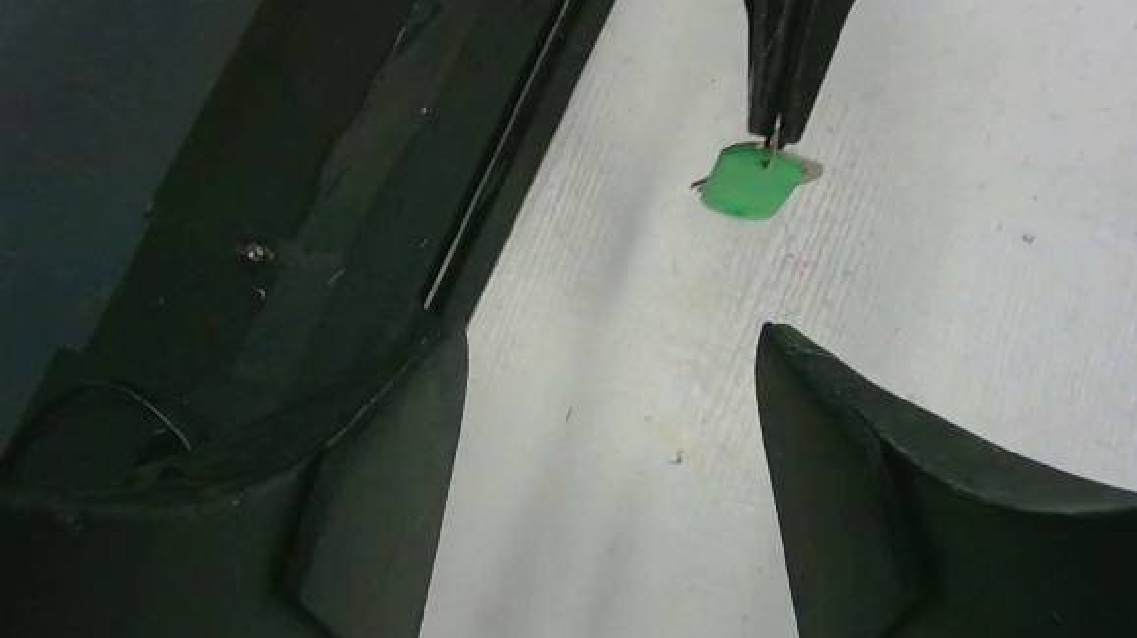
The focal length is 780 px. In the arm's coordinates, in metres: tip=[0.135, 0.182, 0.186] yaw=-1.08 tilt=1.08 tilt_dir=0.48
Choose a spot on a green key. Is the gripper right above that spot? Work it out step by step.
Green key: at (753, 181)
Going straight down, the gripper lands at: (606, 384)
Offset right in the picture ≈ 0.035 m
Offset up in the picture ≈ 0.042 m
Picture right, in the arm's axes = (cos(yaw), sin(yaw)) = (cos(-1.08), sin(-1.08)) = (0.471, -0.882)
Picture up, in the arm's axes = (-sin(yaw), cos(yaw)) = (0.882, 0.471)
Move = offset right × picture right + offset up × picture up = 0.035 × (0.471, -0.882) + 0.042 × (0.882, 0.471) = (0.054, -0.011) m
Target = tip + move = (0.135, 0.182) + (0.054, -0.011) = (0.189, 0.171) m
Length of the move = √(0.054² + (-0.011)²) = 0.055 m
Lined up (within 0.02 m)? 0.055 ≥ 0.02, so no
